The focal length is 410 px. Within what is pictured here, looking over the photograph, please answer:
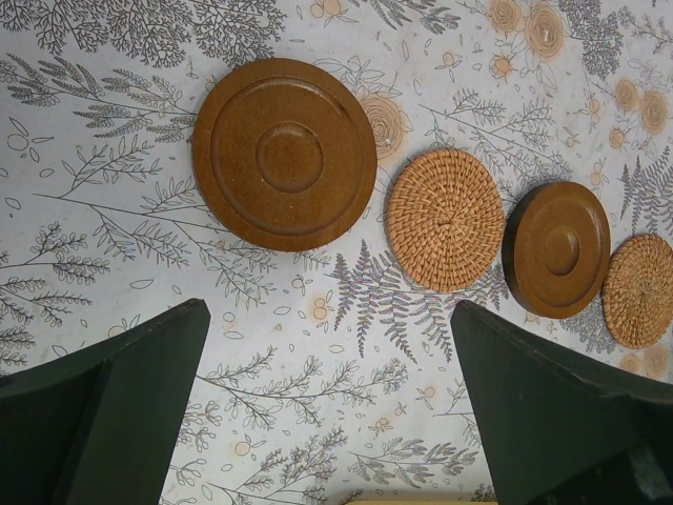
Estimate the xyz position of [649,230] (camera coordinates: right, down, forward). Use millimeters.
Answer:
(291, -26, 379)

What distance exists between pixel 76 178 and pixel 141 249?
0.152ft

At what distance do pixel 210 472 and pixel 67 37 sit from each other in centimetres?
24.4

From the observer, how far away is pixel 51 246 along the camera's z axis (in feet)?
0.658

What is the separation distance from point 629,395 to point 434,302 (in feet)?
0.740

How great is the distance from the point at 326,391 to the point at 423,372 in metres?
0.074

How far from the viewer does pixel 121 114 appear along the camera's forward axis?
209mm

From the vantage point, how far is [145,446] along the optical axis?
0.103 m

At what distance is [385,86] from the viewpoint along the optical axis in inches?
10.44

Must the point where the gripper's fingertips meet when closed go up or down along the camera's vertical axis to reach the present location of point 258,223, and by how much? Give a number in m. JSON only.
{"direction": "up", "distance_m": 0.038}

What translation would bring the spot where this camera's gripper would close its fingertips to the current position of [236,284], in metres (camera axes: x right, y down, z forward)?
(-0.056, -0.003, 0.088)

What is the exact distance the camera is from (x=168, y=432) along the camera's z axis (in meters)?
0.117

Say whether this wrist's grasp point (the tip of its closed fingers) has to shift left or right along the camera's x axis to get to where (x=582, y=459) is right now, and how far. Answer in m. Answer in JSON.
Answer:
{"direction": "right", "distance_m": 0.048}

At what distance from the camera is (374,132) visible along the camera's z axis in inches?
10.39

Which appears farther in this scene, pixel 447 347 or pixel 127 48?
pixel 447 347

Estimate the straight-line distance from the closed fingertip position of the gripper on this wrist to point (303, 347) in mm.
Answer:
113

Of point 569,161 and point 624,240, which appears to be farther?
point 624,240

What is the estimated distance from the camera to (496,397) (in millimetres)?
113

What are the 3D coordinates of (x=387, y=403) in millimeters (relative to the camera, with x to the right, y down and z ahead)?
(33, 100, 281)

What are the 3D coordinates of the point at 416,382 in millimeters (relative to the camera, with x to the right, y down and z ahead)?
(55, 88, 289)

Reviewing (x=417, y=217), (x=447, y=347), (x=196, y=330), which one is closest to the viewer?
(x=196, y=330)

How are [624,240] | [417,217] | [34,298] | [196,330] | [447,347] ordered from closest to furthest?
1. [196,330]
2. [34,298]
3. [417,217]
4. [447,347]
5. [624,240]

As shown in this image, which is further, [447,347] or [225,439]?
[447,347]

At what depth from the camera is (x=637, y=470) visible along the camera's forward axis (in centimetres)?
6.2

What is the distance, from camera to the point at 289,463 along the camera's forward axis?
0.841 ft

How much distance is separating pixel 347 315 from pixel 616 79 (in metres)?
0.314

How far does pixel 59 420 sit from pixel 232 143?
0.580ft
